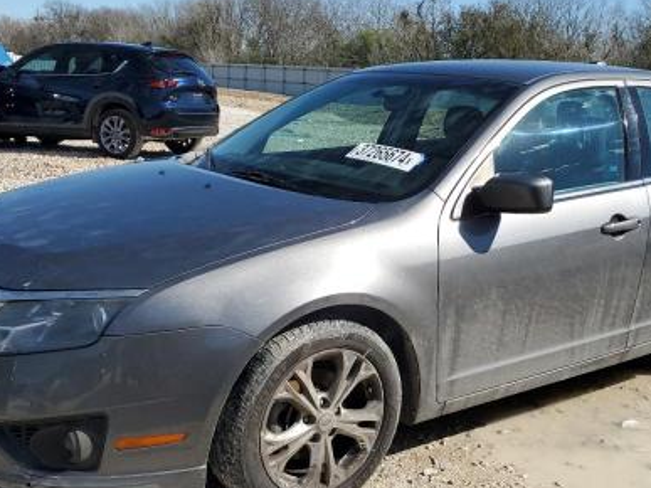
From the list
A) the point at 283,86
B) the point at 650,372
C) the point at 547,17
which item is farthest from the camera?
the point at 283,86

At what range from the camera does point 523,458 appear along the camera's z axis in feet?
12.9

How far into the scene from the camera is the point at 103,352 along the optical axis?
2861 mm

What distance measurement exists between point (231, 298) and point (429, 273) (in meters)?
0.84

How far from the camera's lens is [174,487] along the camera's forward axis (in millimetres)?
3029

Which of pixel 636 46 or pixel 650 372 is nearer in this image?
pixel 650 372

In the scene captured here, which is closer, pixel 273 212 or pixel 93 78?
pixel 273 212

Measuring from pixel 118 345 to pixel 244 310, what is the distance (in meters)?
0.42

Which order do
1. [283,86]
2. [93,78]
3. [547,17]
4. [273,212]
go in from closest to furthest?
[273,212]
[93,78]
[547,17]
[283,86]

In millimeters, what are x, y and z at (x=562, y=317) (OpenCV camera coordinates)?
(1039, 320, 3939)

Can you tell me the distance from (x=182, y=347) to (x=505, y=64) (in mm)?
2355

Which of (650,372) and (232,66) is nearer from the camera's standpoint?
(650,372)

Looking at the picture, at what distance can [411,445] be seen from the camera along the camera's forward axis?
4.04 meters

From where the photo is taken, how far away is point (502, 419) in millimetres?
4344

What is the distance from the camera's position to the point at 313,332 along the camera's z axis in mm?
3176

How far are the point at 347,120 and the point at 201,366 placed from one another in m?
1.80

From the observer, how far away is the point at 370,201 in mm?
3579

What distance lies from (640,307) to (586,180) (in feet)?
2.31

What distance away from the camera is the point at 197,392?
297cm

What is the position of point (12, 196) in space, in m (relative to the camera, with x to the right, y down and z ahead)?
(-1.33, -0.20, 3.96)

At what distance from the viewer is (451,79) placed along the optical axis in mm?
4247

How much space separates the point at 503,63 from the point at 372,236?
1640 mm

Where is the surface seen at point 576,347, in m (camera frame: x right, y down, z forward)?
(1.13, 0.47, 4.06)
